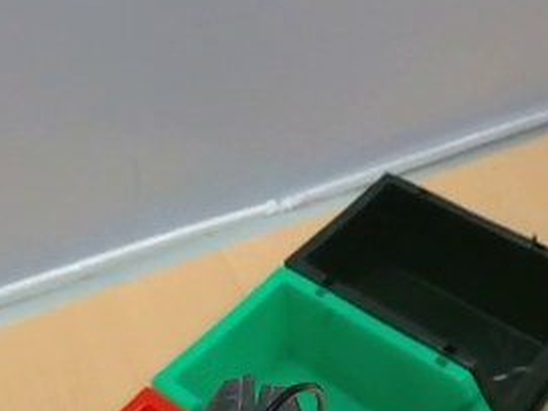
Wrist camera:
The camera's distance to point x=35, y=351 comes out to 22.1 inches.
Of point x=94, y=5 and point x=429, y=90, the one sitting further away is point x=429, y=90.
From the lens, point x=1, y=61 is about 19.8 inches away.
The camera sees point x=300, y=290 at a depth of 19.5 inches.
Point x=104, y=409 and point x=300, y=290 are 6.2 inches apart.
Relative to the camera, point x=104, y=409 sits at a depth of 20.6 inches.
The direct distance between point x=51, y=403 and point x=35, y=351 works out to 2.0 inches.
